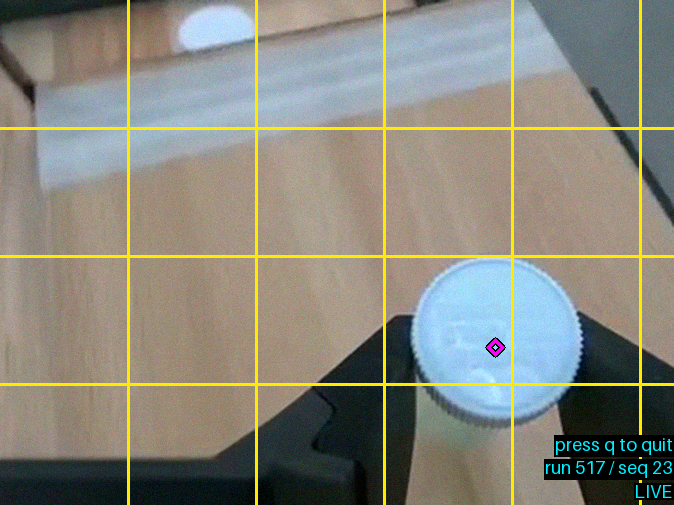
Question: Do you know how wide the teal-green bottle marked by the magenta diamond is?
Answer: 25 mm.

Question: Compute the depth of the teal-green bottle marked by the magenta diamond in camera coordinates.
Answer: 87 mm.

